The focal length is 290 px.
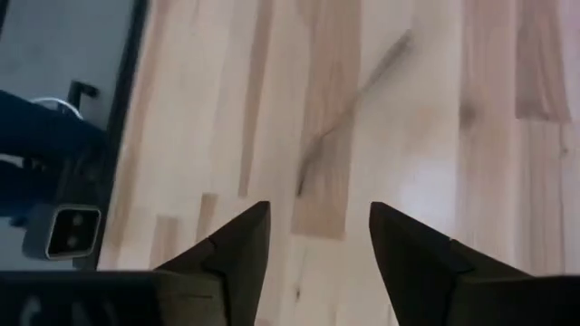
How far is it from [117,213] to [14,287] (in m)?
0.29

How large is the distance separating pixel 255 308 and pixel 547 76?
0.957ft

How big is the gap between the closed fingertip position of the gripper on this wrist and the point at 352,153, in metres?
0.16

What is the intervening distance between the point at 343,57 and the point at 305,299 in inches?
8.56

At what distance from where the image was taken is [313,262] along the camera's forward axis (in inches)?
9.85

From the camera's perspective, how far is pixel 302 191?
0.854 ft

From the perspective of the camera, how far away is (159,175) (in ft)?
0.94

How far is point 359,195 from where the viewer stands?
25.1 centimetres

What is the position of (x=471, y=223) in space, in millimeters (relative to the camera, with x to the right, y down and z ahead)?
(142, 47, 233)

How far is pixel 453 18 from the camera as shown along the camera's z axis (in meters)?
0.26

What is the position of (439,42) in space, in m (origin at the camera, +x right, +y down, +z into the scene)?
(0.129, -0.109, 0.259)

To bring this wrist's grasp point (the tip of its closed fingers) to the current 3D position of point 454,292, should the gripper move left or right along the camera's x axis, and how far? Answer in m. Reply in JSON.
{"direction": "right", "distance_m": 0.023}

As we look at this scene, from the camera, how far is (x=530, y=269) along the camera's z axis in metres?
0.22

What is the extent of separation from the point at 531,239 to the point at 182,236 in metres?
0.29

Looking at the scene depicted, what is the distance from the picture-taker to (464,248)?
70 millimetres

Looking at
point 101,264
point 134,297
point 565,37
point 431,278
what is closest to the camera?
point 134,297

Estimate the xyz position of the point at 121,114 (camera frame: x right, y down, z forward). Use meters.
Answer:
(-0.178, -0.052, 0.303)

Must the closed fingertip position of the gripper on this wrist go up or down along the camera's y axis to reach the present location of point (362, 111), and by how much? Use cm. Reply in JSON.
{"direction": "up", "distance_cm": 6.6}

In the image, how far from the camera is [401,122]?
254mm

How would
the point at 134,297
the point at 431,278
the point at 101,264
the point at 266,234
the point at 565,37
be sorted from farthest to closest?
the point at 101,264 → the point at 565,37 → the point at 266,234 → the point at 431,278 → the point at 134,297

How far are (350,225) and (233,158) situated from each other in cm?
12.2

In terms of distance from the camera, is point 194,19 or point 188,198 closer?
point 188,198

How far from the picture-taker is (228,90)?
287 mm

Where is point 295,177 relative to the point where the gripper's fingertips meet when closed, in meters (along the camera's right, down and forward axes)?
(-0.008, -0.008, 0.154)

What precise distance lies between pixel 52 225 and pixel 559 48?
1.454ft

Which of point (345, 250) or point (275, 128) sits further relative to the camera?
point (275, 128)
